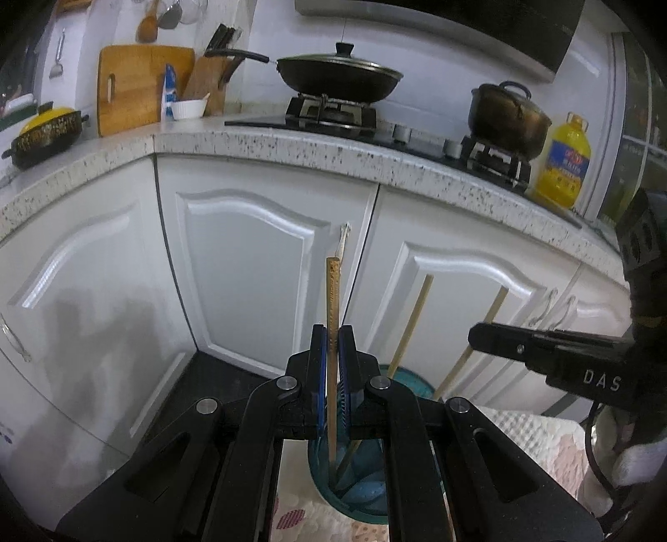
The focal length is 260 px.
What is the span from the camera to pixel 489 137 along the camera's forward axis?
46.0cm

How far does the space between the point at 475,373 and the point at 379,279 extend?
15.65 inches

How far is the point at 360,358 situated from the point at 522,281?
455 millimetres

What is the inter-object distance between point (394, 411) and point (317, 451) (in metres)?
0.113

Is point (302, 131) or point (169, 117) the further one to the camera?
point (169, 117)

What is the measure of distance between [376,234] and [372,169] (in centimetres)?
11.5

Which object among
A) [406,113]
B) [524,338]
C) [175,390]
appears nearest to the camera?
[524,338]

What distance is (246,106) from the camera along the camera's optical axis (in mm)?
803

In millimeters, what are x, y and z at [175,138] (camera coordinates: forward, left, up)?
(348, 274, 238)

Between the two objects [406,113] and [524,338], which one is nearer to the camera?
[524,338]

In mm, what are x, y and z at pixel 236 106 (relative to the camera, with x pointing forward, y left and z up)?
(788, 358, 634)

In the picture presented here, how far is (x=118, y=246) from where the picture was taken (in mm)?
375

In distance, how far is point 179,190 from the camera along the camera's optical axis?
435 mm

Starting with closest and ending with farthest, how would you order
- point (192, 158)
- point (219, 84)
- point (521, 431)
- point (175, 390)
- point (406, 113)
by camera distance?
point (521, 431), point (192, 158), point (219, 84), point (175, 390), point (406, 113)

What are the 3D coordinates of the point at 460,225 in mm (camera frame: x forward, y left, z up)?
(361, -203, 74)

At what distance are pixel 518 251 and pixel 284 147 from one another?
0.414m

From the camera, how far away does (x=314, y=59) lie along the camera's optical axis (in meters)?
0.401

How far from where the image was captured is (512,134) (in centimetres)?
41.2

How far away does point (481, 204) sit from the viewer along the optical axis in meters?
0.312

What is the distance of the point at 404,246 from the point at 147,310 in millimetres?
588

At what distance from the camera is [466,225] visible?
1.174ft

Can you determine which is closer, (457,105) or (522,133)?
(522,133)

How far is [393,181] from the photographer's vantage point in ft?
1.075
